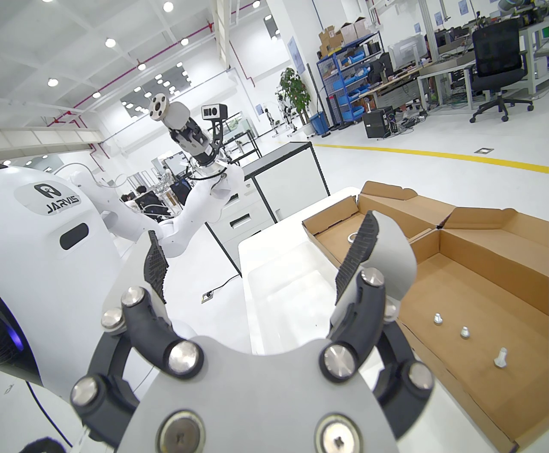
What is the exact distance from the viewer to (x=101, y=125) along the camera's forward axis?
6.037 m

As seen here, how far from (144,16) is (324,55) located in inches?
156.80

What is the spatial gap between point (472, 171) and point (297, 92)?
4.197 meters

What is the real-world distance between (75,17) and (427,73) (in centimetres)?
605.0

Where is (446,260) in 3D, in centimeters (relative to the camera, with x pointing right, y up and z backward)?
(40.5, -9.2, -43.6)

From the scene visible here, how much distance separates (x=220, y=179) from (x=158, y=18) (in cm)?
630.8

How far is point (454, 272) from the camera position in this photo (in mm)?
406

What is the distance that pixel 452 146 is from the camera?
217.5cm

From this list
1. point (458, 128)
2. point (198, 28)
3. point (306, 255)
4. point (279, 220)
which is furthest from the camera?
point (198, 28)

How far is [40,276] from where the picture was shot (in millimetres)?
261

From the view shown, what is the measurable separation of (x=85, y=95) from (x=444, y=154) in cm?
842.2

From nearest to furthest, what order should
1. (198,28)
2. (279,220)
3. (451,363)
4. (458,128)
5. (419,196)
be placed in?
(451,363)
(419,196)
(279,220)
(458,128)
(198,28)

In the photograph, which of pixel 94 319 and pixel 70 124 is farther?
pixel 70 124

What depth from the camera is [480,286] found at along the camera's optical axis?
0.357 m

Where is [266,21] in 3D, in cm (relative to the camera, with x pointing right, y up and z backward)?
(7.3, 570.8, -567.1)

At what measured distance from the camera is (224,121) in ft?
1.724

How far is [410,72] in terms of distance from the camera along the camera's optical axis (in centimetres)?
320.5

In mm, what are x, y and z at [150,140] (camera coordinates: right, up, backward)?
(-3476, 2403, -6210)

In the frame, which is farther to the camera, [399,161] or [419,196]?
[399,161]

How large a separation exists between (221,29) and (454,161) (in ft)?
19.533

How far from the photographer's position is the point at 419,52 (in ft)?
10.829

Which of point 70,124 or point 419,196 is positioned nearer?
point 419,196

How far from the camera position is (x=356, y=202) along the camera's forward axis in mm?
751
